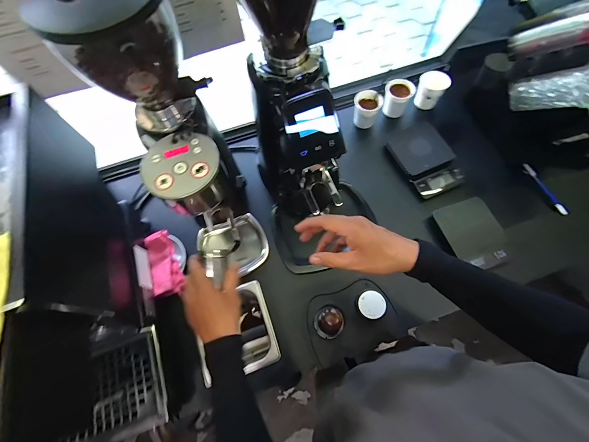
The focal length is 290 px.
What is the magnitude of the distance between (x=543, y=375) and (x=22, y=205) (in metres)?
0.559

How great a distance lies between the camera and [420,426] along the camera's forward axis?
268 mm

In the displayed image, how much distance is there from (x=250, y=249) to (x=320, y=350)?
0.313 m

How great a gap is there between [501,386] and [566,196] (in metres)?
1.241

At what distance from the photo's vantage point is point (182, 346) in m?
0.614

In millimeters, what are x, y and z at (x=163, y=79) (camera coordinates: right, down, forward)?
(-187, -203, 408)

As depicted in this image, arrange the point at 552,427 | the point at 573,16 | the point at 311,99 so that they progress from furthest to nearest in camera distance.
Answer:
the point at 573,16 → the point at 311,99 → the point at 552,427

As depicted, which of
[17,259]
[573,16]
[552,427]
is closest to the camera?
[552,427]

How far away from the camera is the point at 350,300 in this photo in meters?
0.621

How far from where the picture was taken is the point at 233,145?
30.46 inches

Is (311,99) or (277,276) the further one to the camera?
(277,276)

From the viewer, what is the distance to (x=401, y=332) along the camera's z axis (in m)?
0.609

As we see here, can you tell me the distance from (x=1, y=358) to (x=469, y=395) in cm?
45.3

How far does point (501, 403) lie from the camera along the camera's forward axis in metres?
0.249

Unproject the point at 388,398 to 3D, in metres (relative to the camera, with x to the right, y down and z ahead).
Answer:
(0.115, 0.217, 0.349)

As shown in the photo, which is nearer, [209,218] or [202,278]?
[202,278]

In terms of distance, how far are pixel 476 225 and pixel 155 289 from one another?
73.4 centimetres

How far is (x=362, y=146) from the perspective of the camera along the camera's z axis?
0.805 metres

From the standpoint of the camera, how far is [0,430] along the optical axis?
25.1 centimetres

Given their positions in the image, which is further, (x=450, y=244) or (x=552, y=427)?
(x=450, y=244)

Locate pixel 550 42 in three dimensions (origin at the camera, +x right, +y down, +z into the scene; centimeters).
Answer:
(50.9, -35.5, 56.8)

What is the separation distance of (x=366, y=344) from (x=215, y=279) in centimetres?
33.5

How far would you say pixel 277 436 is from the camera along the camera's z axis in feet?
4.280
